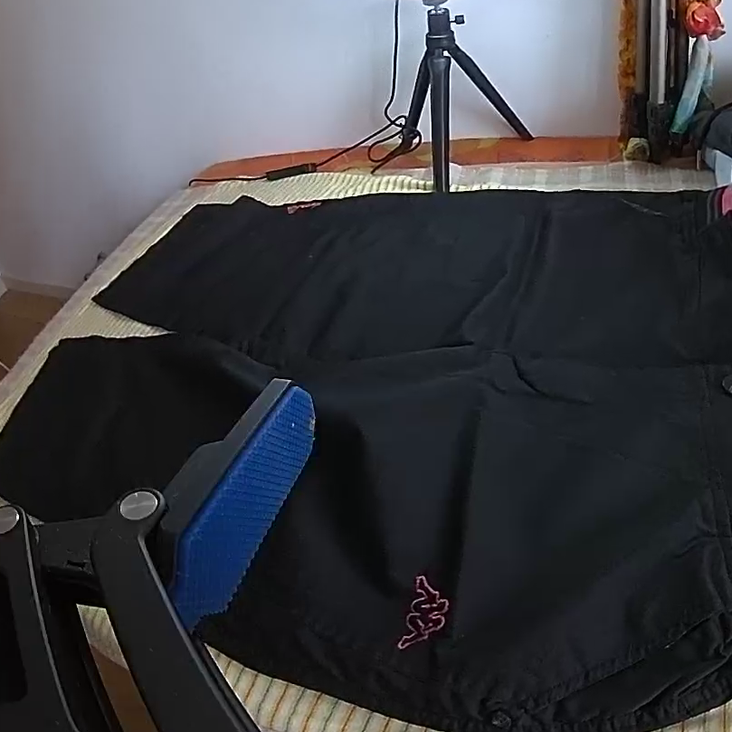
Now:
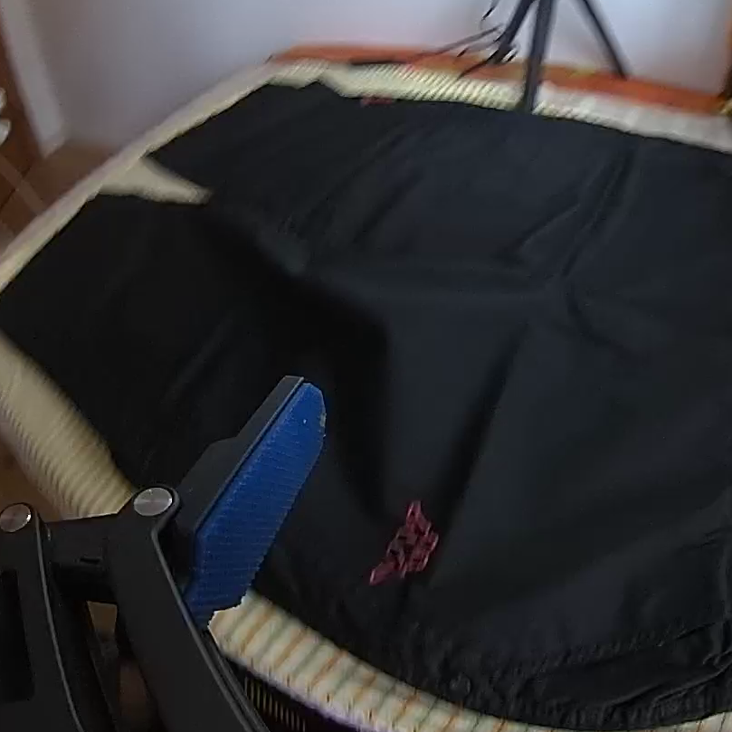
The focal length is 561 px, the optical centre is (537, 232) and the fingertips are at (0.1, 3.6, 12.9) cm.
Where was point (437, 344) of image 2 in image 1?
[407, 431]
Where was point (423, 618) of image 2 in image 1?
[454, 669]
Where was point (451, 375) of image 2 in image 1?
[425, 457]
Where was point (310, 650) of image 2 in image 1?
[363, 723]
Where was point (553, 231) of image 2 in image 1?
[489, 303]
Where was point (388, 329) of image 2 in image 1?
[360, 429]
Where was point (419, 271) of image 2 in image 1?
[376, 368]
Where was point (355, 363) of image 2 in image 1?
[339, 466]
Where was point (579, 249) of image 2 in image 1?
[516, 315]
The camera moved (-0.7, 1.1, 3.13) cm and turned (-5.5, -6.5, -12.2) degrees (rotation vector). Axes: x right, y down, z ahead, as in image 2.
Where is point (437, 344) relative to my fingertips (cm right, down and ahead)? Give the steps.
In image 1: (407, 431)
Lens distortion: too large to triangulate
Depth ≈ 28.2 cm
Right of the camera ≈ -5.2 cm
Down from the camera ≈ 5.8 cm
From the fingertips = (right, down, depth) - fingertips = (-5.2, 5.8, 28.2) - (0.1, 3.6, 12.9) = (-5.3, 2.2, 15.3) cm
If I closed now, would that point be between the fingertips? no
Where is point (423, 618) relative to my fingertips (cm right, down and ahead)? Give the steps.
In image 1: (454, 669)
Lens distortion: too large to triangulate
Depth ≈ 18.3 cm
Right of the camera ≈ -4.6 cm
Down from the camera ≈ 15.5 cm
From the fingertips = (right, down, depth) - fingertips = (-4.6, 15.5, 18.3) - (0.1, 3.6, 12.9) = (-4.7, 11.9, 5.4) cm
If I closed now, would that point be between the fingertips? no
